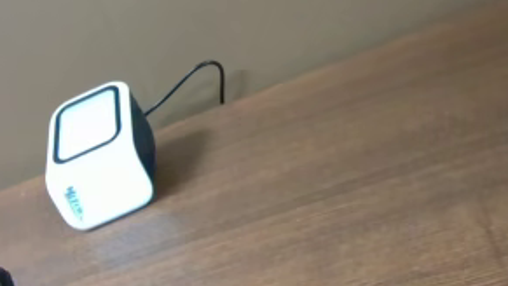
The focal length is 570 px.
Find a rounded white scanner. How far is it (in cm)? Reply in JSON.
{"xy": [100, 133], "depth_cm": 52.9}
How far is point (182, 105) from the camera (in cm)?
67.3
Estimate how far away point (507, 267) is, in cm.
30.8
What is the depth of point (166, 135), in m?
0.648
